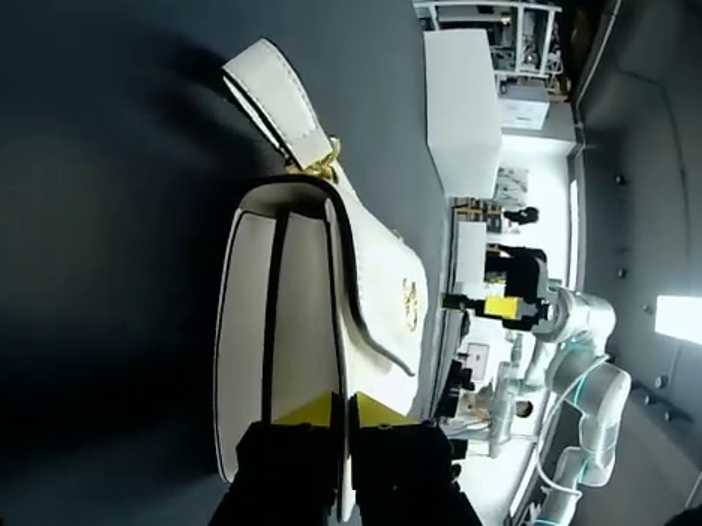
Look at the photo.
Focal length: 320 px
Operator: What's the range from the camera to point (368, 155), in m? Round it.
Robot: 0.28
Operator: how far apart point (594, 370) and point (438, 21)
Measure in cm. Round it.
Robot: 334
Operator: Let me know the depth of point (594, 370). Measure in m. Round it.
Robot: 0.38
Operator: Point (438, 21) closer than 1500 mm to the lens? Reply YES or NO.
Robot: NO
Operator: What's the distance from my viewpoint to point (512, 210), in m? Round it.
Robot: 5.07
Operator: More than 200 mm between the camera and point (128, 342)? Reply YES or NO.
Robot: NO
